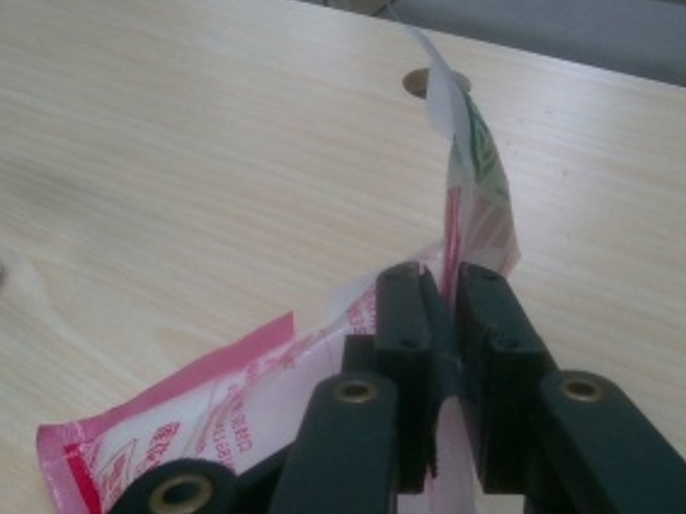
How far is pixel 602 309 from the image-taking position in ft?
0.76

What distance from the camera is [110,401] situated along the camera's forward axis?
0.22 metres

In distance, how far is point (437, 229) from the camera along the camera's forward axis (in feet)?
0.89

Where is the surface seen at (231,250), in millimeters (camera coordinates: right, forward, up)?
(-55, 270, 3)

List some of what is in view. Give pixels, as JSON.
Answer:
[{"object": "bag", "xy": [469, 170]}]

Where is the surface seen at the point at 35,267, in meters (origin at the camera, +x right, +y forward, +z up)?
(-0.150, 0.270, -0.006)

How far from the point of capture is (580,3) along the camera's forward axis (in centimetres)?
200.3

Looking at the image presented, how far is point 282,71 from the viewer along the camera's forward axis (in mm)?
396

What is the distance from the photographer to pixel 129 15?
0.48 m

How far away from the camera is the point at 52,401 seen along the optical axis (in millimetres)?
218

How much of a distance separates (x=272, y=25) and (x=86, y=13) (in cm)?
16.8

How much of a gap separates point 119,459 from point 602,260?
0.728 feet

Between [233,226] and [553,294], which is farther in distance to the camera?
[233,226]

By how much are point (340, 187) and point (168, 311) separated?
114 mm

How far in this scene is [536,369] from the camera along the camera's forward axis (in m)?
0.07

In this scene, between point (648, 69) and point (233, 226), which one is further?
point (648, 69)

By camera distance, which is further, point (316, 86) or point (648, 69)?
point (648, 69)

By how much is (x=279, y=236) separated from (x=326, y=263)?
31 millimetres
